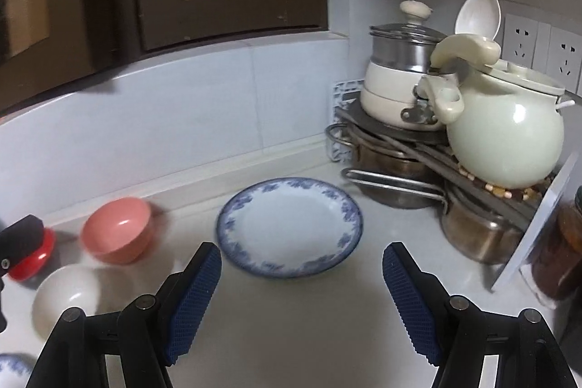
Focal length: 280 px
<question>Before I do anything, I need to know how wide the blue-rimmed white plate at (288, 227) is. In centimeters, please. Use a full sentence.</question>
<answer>In reality, the blue-rimmed white plate at (288, 227) is 21.4 centimeters wide.</answer>
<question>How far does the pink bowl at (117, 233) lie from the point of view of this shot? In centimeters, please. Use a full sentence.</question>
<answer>The pink bowl at (117, 233) sits 37.5 centimeters from the camera.</answer>
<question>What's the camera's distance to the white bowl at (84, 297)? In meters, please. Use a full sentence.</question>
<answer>The distance from the camera to the white bowl at (84, 297) is 0.270 meters.</answer>
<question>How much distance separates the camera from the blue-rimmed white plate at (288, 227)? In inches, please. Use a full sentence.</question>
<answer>From where the picture was taken, the blue-rimmed white plate at (288, 227) is about 16.3 inches away.</answer>
